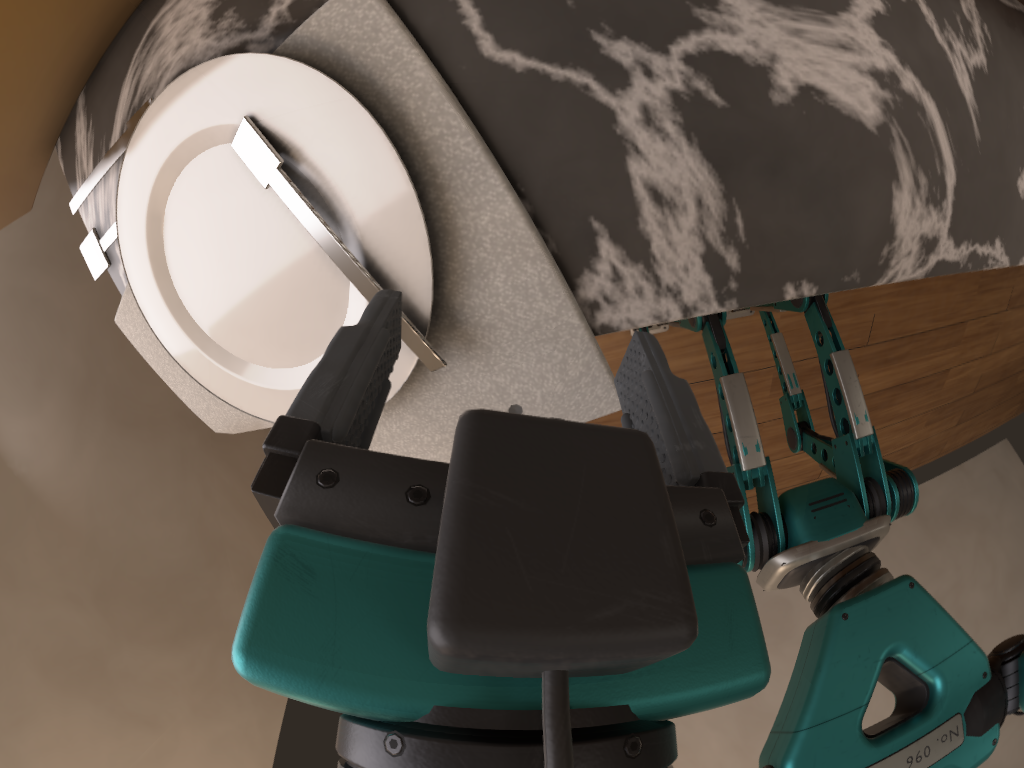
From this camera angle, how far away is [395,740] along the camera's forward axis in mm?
34

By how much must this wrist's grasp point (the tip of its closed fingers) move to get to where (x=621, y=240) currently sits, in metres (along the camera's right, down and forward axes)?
(0.060, -0.061, 0.042)

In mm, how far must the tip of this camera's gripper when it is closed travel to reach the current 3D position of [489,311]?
75

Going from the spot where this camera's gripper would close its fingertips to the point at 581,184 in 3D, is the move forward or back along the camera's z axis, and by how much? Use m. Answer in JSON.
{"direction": "forward", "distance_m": 0.024}

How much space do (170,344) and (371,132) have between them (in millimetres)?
263

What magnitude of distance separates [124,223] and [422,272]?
0.26m

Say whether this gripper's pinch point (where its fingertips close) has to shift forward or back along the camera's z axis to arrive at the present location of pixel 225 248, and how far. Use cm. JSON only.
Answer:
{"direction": "forward", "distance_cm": 4.0}

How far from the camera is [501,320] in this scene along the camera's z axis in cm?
23.0

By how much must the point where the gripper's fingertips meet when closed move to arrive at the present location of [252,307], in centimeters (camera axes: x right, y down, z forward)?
(-18.5, -3.5, 7.0)

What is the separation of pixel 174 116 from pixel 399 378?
23.7 cm

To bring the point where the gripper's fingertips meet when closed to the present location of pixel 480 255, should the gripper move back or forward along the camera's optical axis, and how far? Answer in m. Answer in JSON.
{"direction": "forward", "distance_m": 0.047}

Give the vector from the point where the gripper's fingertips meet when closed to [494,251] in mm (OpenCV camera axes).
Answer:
(-11, -53, 45)

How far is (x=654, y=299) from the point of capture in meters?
0.22

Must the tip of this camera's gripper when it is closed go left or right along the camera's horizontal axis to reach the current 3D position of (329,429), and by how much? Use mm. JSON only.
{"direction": "left", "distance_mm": 46}

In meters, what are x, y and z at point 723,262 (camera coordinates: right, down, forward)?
(0.127, -0.073, 0.199)

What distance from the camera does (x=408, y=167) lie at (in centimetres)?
17.3

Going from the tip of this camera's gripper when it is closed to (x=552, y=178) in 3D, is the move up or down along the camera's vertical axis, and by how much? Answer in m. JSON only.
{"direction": "up", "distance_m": 0.088}

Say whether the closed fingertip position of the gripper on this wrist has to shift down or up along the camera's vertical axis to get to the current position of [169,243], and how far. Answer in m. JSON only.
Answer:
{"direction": "up", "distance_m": 0.085}

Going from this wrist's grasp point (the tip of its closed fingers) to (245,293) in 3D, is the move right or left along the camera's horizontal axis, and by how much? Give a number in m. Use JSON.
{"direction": "left", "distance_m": 0.187}

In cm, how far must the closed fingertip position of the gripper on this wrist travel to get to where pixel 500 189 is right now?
8.3
